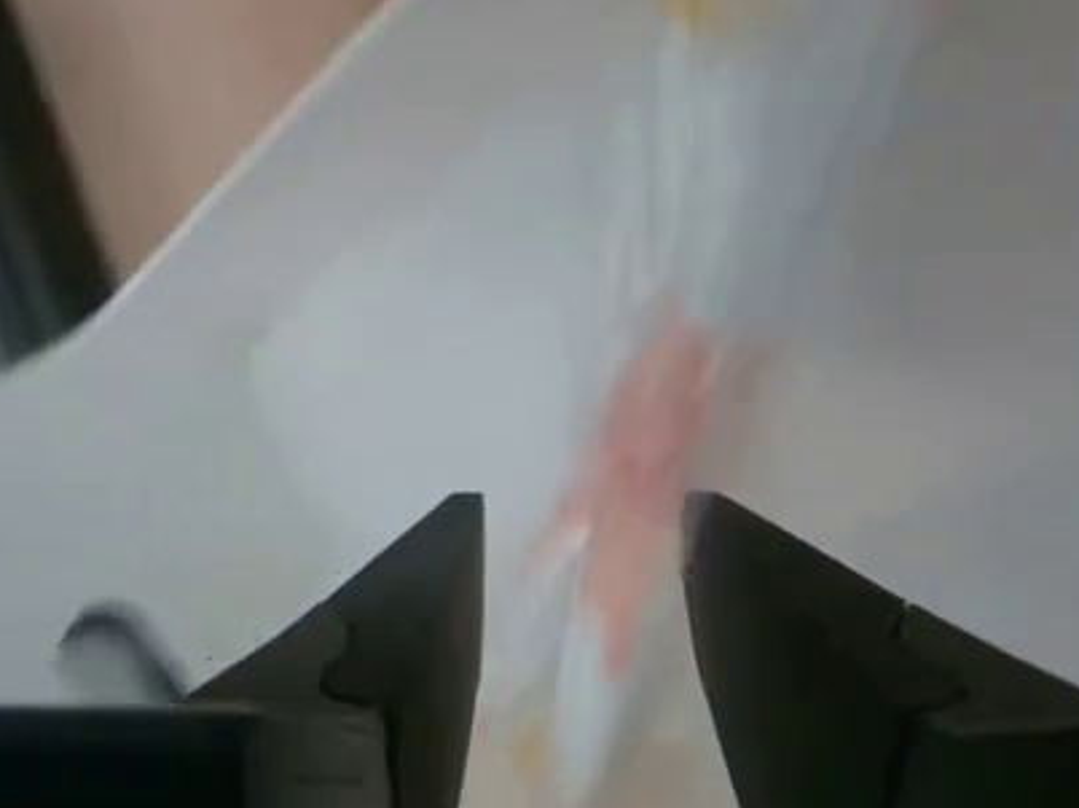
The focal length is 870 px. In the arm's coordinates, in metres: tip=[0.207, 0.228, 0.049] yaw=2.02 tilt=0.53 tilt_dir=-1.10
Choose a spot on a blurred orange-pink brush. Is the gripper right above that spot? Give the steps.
Blurred orange-pink brush: pixel (634, 468)
Going straight down, the gripper lands at: (726, 397)
Error right in the picture ≈ -0.014 m
Error up in the picture ≈ -0.015 m
Picture right, in the arm's axes = (cos(yaw), sin(yaw)) = (cos(2.02), sin(2.02)) = (-0.434, 0.901)
Picture up, in the arm's axes = (-sin(yaw), cos(yaw)) = (-0.901, -0.434)
Move = error right * picture right + error up * picture up = -0.014 * (-0.434, 0.901) + (-0.015) * (-0.901, -0.434) = (0.020, -0.006) m
Target = tip + move = (0.207, 0.228) + (0.020, -0.006) = (0.227, 0.222) m
Length of the move = sqrt(0.020^2 + (-0.006)^2) = 0.021 m
Lined up (within 0.02 m)? 0.021 >= 0.02, so no
